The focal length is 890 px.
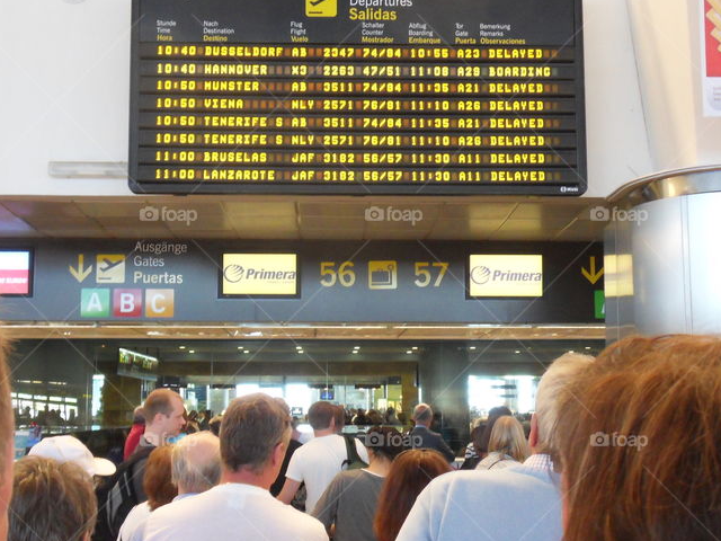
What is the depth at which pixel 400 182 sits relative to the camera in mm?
4380

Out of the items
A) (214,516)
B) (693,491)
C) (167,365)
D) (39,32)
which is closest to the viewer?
(693,491)

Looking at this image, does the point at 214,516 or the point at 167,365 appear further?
the point at 167,365

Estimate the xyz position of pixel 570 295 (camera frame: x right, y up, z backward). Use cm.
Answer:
(132, -16, -555)

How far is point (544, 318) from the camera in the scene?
17.8 ft

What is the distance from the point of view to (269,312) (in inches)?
215

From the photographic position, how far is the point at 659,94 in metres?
4.62

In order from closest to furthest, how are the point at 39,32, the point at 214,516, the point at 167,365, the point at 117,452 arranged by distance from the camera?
1. the point at 214,516
2. the point at 39,32
3. the point at 117,452
4. the point at 167,365

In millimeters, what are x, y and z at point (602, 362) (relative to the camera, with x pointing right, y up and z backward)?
(248, -94, -907)

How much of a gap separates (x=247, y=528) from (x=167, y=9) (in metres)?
2.81

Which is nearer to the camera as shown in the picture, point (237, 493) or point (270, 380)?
point (237, 493)

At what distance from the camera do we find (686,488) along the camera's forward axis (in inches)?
27.0

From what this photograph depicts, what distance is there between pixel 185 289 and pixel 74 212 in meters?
0.81

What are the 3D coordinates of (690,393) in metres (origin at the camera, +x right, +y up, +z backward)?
(0.27, -0.10, -0.72)

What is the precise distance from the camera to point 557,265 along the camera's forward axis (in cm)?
561

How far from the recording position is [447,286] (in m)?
5.53

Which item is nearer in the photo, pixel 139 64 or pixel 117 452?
pixel 139 64

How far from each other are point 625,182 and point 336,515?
235 centimetres

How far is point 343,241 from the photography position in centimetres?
557

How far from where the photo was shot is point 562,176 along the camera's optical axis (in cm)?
439

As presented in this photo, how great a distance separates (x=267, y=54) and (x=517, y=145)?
1.32 metres

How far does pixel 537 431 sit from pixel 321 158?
2.56 m

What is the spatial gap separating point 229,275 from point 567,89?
2.29 m
